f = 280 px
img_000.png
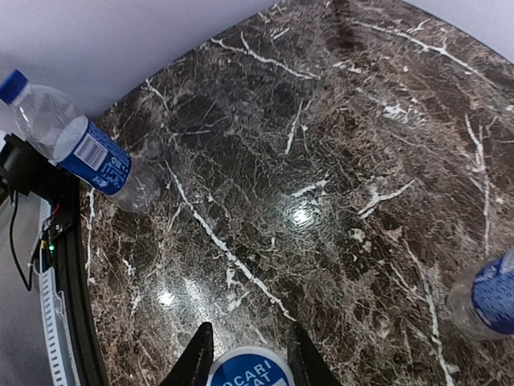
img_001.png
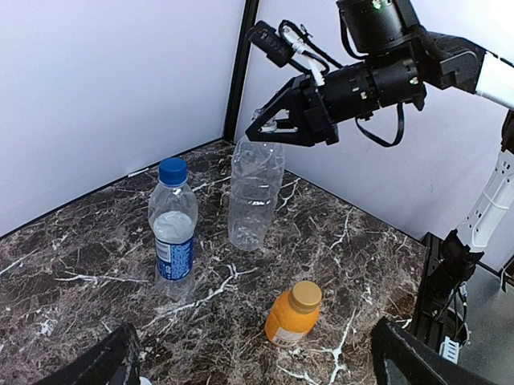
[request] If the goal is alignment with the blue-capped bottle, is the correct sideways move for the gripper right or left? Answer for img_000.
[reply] left
